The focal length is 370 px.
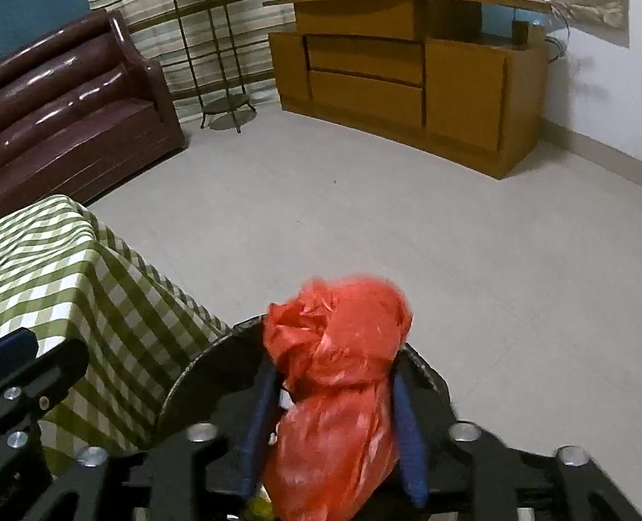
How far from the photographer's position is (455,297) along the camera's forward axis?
2.826ft

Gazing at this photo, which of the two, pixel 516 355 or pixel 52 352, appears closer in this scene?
pixel 52 352

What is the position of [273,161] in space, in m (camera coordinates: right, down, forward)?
(-0.204, -0.423, 1.528)

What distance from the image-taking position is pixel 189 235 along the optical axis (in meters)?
1.21

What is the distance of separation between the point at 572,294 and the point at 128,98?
2236 mm

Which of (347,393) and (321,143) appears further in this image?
(321,143)

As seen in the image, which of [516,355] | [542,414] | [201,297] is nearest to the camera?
[542,414]

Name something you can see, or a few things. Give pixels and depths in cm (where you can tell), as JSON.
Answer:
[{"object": "yellow scrap", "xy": [258, 509]}, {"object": "crumpled red plastic bag", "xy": [335, 413], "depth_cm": 9.1}, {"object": "bin", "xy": [191, 395], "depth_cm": 26.2}]

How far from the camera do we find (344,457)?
8.4cm

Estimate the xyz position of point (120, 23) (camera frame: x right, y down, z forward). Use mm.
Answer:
(-1206, -1422, 1631)

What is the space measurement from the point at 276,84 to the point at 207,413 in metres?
1.97

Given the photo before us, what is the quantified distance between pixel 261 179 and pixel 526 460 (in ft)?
4.69

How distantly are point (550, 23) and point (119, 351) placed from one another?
1.69 m

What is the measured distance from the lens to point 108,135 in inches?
58.75

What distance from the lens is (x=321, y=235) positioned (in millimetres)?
1110

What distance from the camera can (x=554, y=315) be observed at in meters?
0.77

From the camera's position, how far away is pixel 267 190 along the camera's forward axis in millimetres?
1352

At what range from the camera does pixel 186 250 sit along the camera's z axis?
1155 mm
